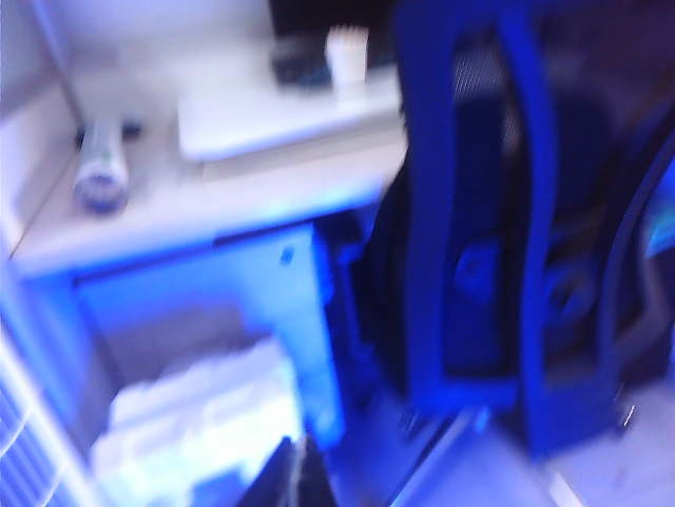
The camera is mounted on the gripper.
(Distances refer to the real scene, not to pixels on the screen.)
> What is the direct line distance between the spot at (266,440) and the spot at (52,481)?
Close to 0.338 m.
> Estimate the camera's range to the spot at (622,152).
It's about 0.513 m away.
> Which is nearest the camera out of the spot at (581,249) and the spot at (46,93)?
It looks like the spot at (581,249) is nearer.
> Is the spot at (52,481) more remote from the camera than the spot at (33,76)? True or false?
False
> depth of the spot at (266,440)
The camera is 0.718 m from the spot at (266,440).
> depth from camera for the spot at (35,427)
Maybe 0.401 m.
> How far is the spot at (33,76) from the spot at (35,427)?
The distance is about 0.707 m.
